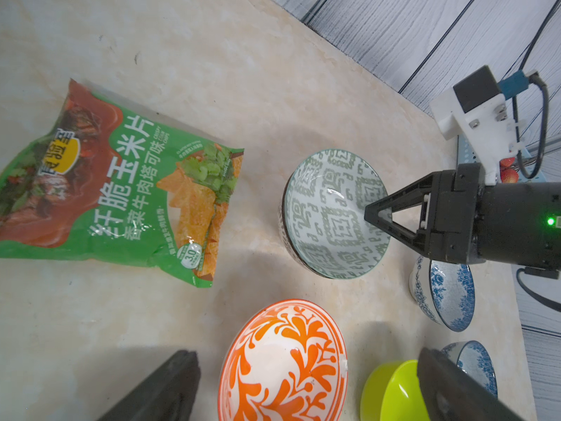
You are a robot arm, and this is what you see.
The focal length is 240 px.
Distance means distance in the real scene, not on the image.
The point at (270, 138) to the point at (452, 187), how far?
19.7 cm
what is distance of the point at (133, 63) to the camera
23.6 cm
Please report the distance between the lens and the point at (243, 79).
29.1 cm
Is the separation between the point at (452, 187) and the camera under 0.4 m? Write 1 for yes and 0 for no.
1
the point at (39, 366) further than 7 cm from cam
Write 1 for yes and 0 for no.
1
